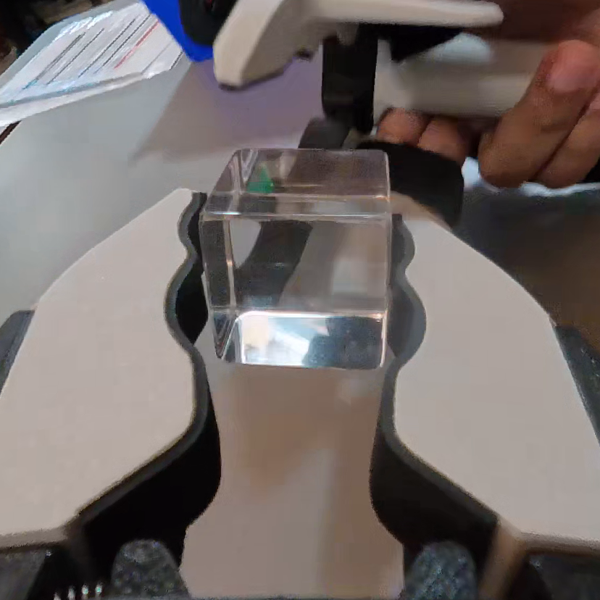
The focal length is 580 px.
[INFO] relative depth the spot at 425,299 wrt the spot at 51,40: -66.4 cm
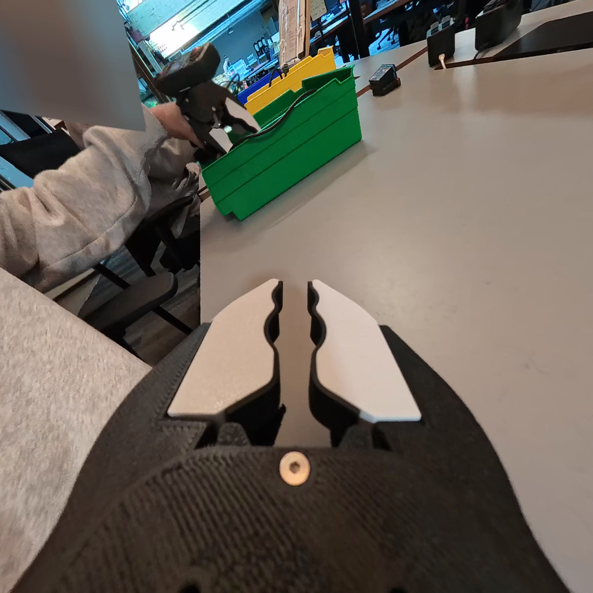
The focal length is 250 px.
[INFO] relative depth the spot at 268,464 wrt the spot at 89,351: -21.2 cm
